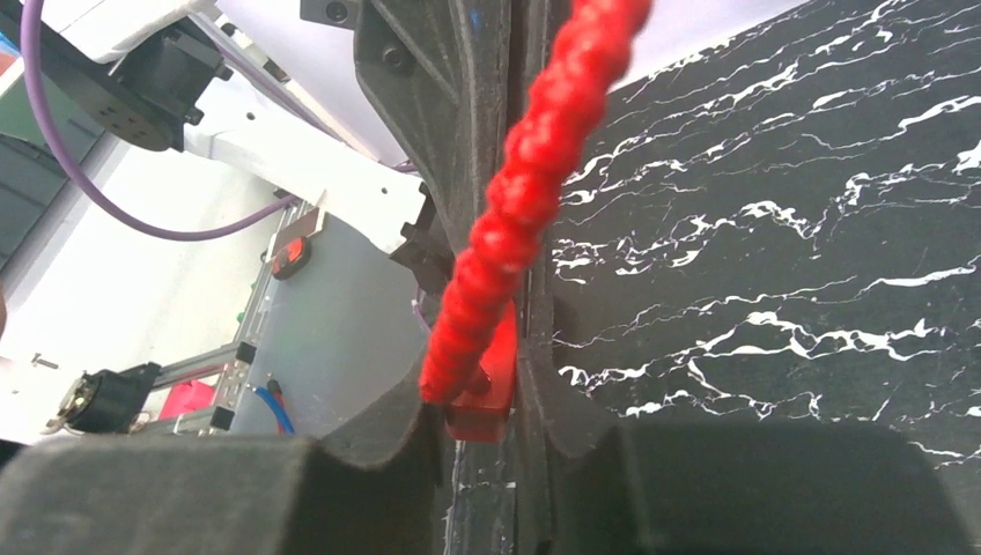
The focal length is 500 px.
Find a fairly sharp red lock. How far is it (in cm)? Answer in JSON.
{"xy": [290, 259], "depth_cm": 85.6}
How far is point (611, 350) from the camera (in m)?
0.450
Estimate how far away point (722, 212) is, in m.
0.456
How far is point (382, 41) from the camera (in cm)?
13.7
